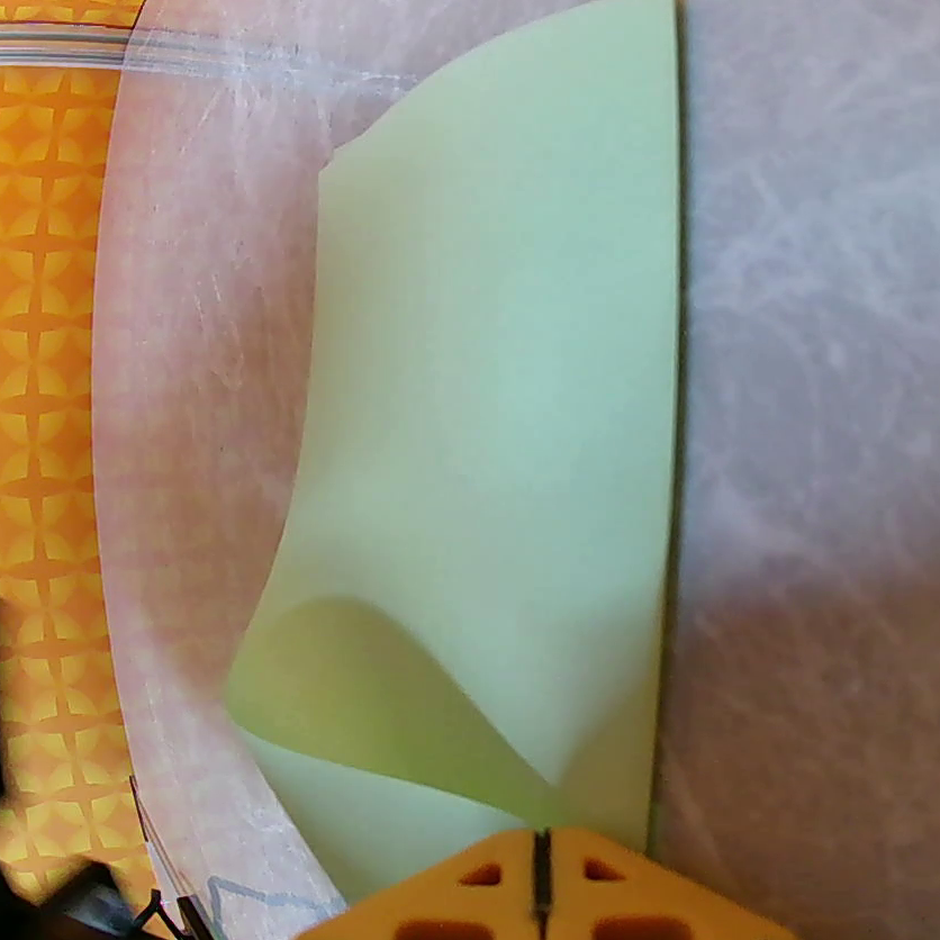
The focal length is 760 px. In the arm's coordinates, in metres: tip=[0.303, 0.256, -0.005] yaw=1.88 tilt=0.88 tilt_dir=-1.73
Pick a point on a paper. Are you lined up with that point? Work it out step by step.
Paper: pixel (443, 674)
Going straight down, the gripper lands at: (571, 827)
Error right in the image ≈ -0.024 m
Error up in the image ≈ 0.016 m
Image right, in the arm's axes = (cos(yaw), sin(yaw)) = (cos(1.88), sin(1.88)) = (-0.304, 0.953)
Image up, in the arm's axes = (-sin(yaw), cos(yaw)) = (-0.953, -0.304)
Move = error right × image right + error up × image up = -0.024 × (-0.304, 0.953) + 0.016 × (-0.953, -0.304) = (-0.008, -0.028) m
New position = tip + move = (0.303, 0.256) + (-0.008, -0.028) = (0.295, 0.228) m
Distance to move = √((-0.008)² + (-0.028)²) = 0.029 m
Lined up (within 0.02 m)? 0.029 ≥ 0.02, so no
